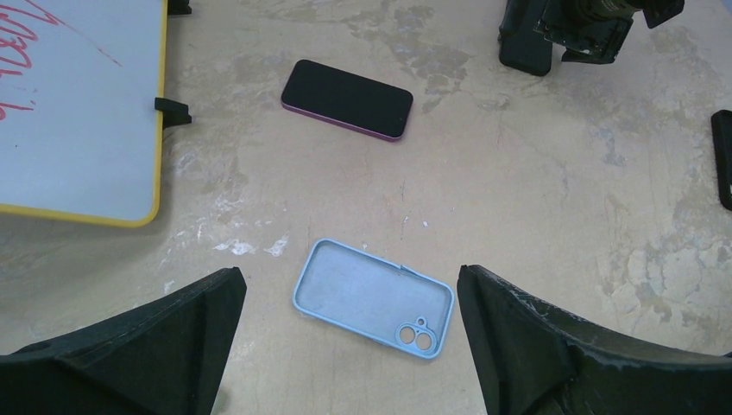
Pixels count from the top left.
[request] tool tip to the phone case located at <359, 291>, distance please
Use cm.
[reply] 22.6 centimetres
